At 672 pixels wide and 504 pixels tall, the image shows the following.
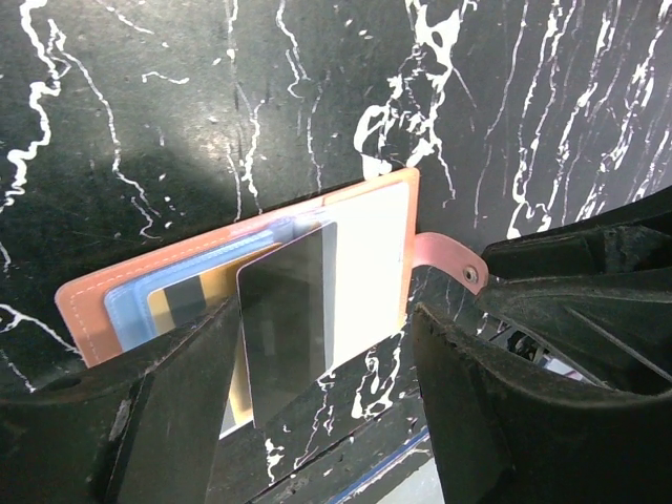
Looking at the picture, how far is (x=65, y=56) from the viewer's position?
4.09 inches

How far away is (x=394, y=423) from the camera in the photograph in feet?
1.06

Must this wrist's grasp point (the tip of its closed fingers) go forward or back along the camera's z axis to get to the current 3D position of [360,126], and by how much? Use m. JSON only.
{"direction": "forward", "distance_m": 0.023}

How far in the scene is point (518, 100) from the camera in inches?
9.23

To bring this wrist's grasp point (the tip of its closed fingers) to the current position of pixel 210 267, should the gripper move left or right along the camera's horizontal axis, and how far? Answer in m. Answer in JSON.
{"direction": "left", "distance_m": 0.041}

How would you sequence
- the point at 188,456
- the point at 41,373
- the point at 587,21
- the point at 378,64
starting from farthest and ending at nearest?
the point at 587,21 > the point at 378,64 > the point at 41,373 > the point at 188,456

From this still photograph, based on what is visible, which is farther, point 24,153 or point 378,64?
point 378,64

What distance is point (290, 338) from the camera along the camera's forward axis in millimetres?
184

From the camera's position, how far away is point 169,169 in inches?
5.20

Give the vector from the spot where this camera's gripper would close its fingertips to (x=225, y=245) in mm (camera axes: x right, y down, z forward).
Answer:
(-36, -22, 1)

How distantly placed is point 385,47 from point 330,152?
0.05 metres

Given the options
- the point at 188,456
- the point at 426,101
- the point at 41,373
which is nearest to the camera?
the point at 188,456

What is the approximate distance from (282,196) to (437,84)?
0.09 metres

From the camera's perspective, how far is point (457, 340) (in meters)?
0.10

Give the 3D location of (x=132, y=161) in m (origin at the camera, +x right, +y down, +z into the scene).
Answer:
(-0.059, -0.028, 0.124)

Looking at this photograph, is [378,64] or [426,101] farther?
[426,101]

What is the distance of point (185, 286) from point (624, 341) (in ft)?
0.57

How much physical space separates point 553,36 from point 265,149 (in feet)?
0.62

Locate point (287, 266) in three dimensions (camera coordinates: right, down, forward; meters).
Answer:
(-0.016, 0.004, 0.164)

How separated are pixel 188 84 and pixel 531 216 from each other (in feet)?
0.89

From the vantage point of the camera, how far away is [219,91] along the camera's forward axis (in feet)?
0.43

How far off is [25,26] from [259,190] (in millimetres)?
81

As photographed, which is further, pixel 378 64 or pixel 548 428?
pixel 378 64

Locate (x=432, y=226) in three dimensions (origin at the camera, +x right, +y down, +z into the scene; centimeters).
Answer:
(5.9, -1.6, 23.5)

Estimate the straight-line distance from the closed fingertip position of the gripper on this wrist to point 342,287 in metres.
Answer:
0.05

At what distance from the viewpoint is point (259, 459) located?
0.758 feet

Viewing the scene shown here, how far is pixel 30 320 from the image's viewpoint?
0.413 feet
